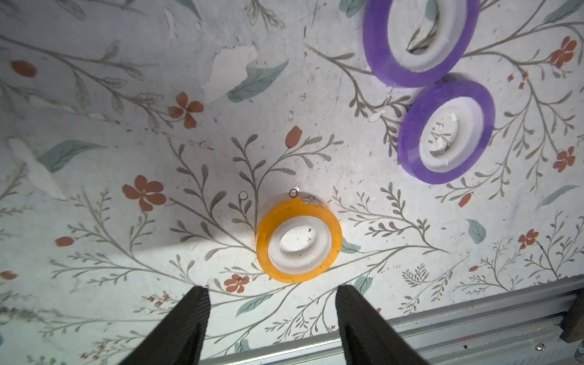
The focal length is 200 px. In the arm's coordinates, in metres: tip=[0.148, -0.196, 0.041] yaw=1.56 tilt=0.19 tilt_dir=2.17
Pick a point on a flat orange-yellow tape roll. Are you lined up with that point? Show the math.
Flat orange-yellow tape roll: at (262, 246)
Where the gripper would land: (269, 246)
Error right in the image ≈ -0.004 m
Error up in the image ≈ 0.000 m
Image right, in the arm's axes = (cos(yaw), sin(yaw)) = (cos(1.56), sin(1.56)) = (0.011, 1.000)
Image up, in the arm's axes = (-sin(yaw), cos(yaw)) = (-1.000, 0.011)
Move = error right · image right + error up · image up = -0.004 · (0.011, 1.000) + 0.000 · (-1.000, 0.011) = (0.000, -0.004) m
New position = tip + move = (0.148, -0.196) + (0.000, -0.004) = (0.148, -0.200) m
Length of the move = √(0.000² + (-0.004)²) = 0.004 m
Lined up (within 0.02 m)? 0.004 < 0.02, so yes
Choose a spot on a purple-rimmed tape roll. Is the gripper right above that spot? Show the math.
Purple-rimmed tape roll: at (376, 47)
Where the gripper would land: (269, 246)
Error right in the image ≈ 0.055 m
Error up in the image ≈ 0.104 m
Image right, in the arm's axes = (cos(yaw), sin(yaw)) = (cos(1.56), sin(1.56)) = (0.011, 1.000)
Image up, in the arm's axes = (-sin(yaw), cos(yaw)) = (-1.000, 0.011)
Move = error right · image right + error up · image up = 0.055 · (0.011, 1.000) + 0.104 · (-1.000, 0.011) = (-0.103, 0.056) m
New position = tip + move = (0.148, -0.196) + (-0.103, 0.056) = (0.045, -0.140) m
Length of the move = √((-0.103)² + 0.056²) = 0.117 m
Lined up (within 0.02 m)? 0.117 ≥ 0.02, so no
